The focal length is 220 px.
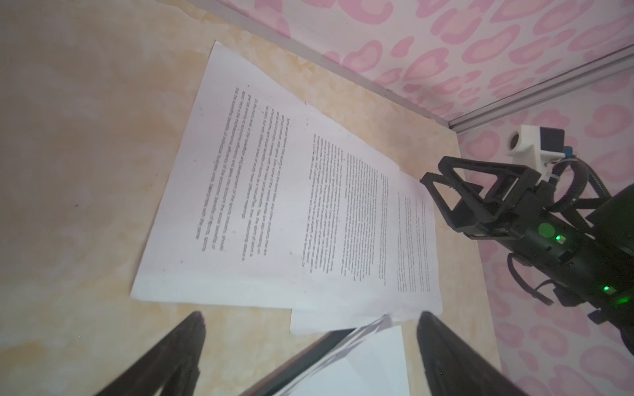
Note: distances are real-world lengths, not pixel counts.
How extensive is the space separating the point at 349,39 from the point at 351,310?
1.084 ft

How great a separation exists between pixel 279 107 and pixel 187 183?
121mm

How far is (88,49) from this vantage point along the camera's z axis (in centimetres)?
14.9

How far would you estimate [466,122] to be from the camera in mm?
576

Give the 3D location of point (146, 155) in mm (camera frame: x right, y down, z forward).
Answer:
(-117, -28, 159)

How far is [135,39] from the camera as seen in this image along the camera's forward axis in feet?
0.547

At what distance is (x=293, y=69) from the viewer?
0.856 feet

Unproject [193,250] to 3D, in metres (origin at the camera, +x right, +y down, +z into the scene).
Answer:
(-0.087, 0.037, 0.167)

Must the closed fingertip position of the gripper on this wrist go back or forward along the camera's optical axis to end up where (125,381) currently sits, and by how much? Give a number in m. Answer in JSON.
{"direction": "back", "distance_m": 0.033}

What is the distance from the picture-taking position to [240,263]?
186 mm

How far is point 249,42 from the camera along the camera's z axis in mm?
230

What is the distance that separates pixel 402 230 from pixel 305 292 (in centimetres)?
20.0

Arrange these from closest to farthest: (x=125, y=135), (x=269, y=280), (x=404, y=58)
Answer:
(x=125, y=135) → (x=269, y=280) → (x=404, y=58)

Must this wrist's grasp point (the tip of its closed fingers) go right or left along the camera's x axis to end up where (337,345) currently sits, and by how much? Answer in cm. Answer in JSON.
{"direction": "right", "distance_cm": 3.0}

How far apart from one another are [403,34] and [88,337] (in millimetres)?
428

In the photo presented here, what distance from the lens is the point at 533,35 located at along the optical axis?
344mm

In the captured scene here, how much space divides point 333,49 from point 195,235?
0.299 metres

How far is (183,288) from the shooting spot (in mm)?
159

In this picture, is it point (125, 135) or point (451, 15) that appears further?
point (451, 15)

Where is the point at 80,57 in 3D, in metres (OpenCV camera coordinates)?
(-0.151, -0.086, 0.145)

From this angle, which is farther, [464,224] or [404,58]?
[404,58]

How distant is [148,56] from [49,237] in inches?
5.20

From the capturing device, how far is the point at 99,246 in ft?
0.446

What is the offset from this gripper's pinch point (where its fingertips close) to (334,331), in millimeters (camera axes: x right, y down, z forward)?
(26, 80, 140)

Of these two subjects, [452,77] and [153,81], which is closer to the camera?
[153,81]

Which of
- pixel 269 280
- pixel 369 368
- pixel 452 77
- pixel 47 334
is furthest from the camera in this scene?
pixel 452 77

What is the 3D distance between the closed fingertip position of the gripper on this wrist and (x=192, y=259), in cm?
11.3
